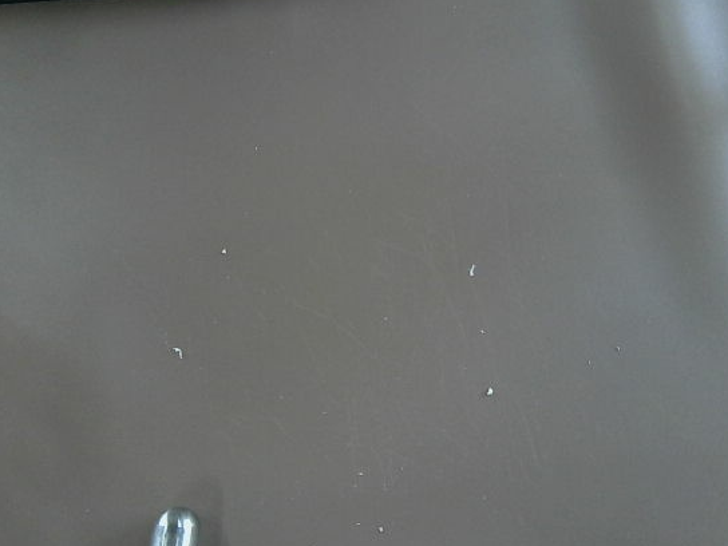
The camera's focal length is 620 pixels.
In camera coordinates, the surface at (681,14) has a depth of 41.1 centimeters.
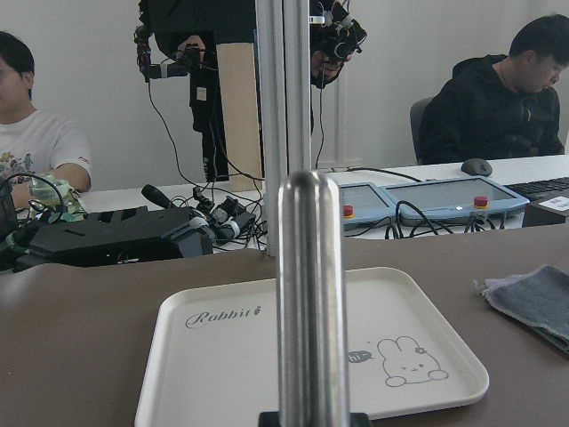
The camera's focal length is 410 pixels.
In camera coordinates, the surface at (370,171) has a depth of 130.8 centimeters.
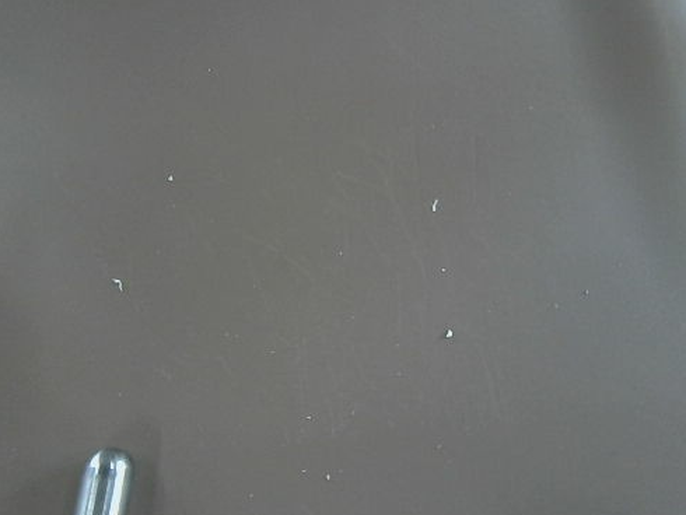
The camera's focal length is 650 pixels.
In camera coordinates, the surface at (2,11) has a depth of 37.3 centimeters.
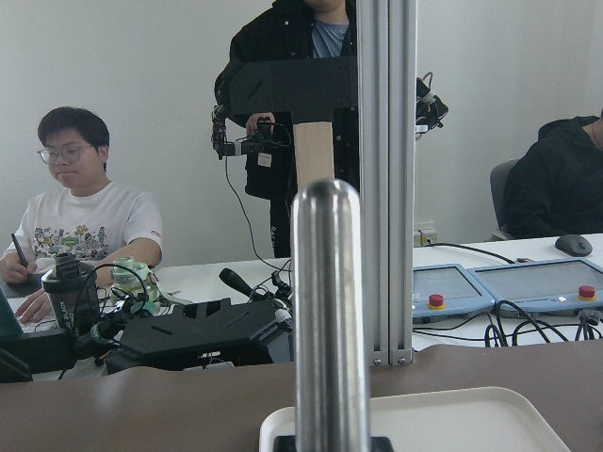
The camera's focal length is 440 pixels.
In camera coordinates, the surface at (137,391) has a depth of 58.1 centimeters.
